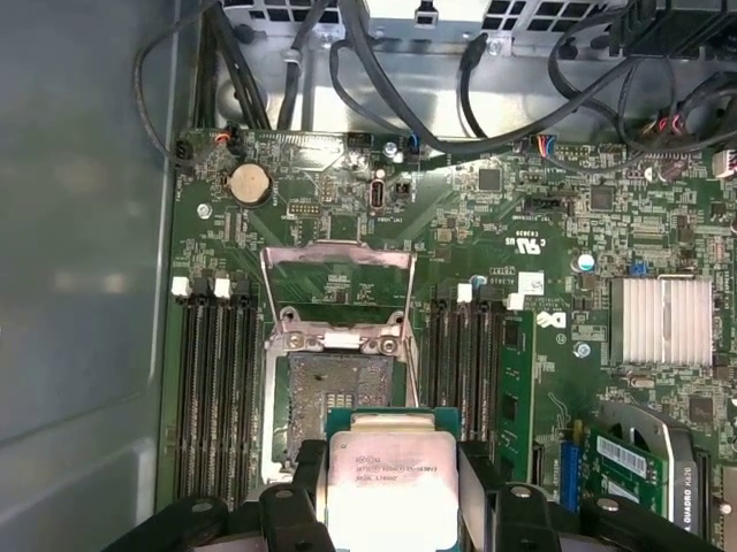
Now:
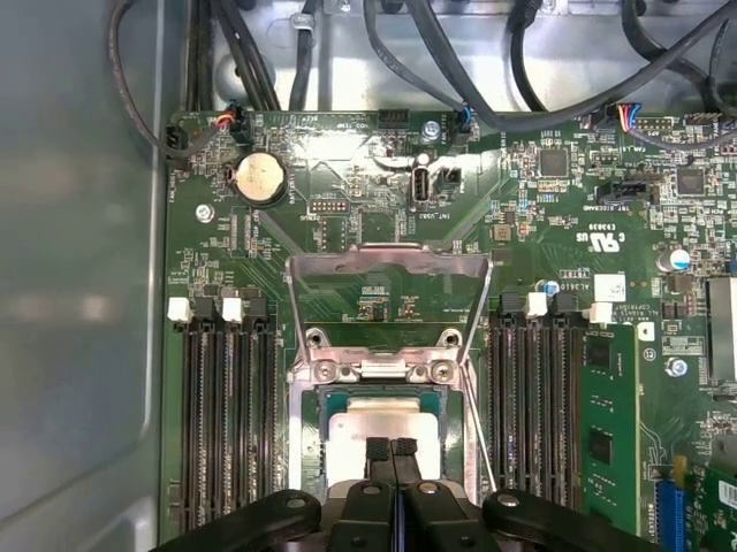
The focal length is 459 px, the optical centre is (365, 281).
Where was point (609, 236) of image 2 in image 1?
[532, 241]
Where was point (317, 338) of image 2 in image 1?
[291, 315]
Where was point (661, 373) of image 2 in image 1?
[569, 354]
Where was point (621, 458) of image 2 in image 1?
[521, 415]
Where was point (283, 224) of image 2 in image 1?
[267, 222]
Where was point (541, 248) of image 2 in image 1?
[476, 249]
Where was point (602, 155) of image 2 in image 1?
[530, 175]
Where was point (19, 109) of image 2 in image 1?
[72, 134]
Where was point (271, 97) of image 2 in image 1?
[262, 117]
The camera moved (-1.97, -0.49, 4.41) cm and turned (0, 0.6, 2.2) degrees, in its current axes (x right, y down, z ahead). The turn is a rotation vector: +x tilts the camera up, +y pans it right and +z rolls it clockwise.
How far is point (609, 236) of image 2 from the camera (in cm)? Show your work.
Match in image 1: (532, 241)
Lens distortion: small
Without the rotation = (532, 241) rotated by (0, -0.6, -2.2) degrees = (525, 235)
Shift in x = 525 - 609 = -84 px
Pixels from centre = 525 - 365 = 160 px
Depth = (focal length · move right - pixels from centre · move ahead) / shift = (459 · (-1.97) - 160 · 4.41) / (-84) = (-904.23 - 705.6) / (-84) = -1609.83 / (-84) = 19.2 cm
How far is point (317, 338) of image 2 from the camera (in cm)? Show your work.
Match in image 1: (291, 315)
Lens distortion: small
Without the rotation = (291, 315) rotated by (0, -0.6, -2.2) degrees = (287, 318)
Shift in x = 287 - 317 = -30 px
Pixels from centre = 287 - 365 = -78 px
Depth = (focal length · move right - pixels from centre · move ahead) / shift = (459 · (-1.97) - (-78) · 4.41) / (-30) = (-904.23 - (-343.98)) / (-30) = -560.25 / (-30) = 18.7 cm
